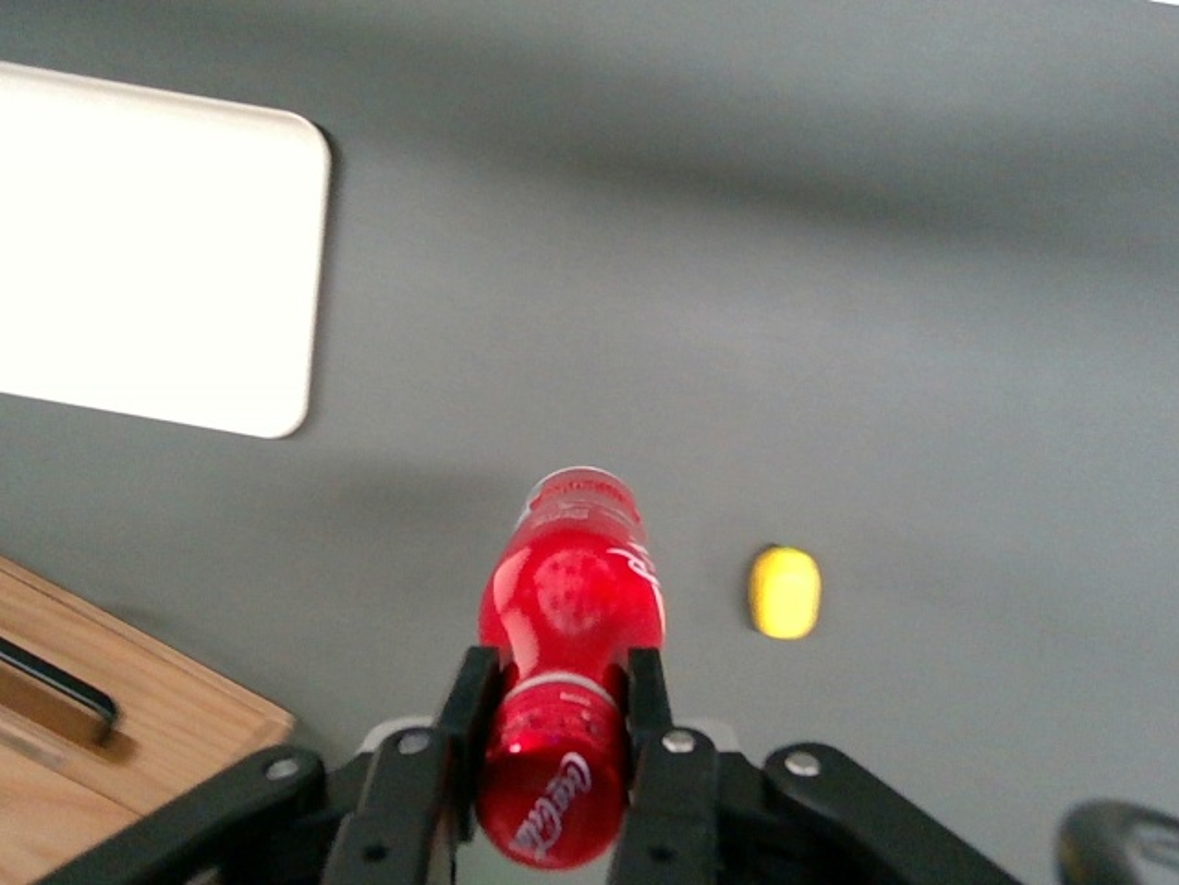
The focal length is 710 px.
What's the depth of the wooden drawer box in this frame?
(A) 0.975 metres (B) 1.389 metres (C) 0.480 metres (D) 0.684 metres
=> C
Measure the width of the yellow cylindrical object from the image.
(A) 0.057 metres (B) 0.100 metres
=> A
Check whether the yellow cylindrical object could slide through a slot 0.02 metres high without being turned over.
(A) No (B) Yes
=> A
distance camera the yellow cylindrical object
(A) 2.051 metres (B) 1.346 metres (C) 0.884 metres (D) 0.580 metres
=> D
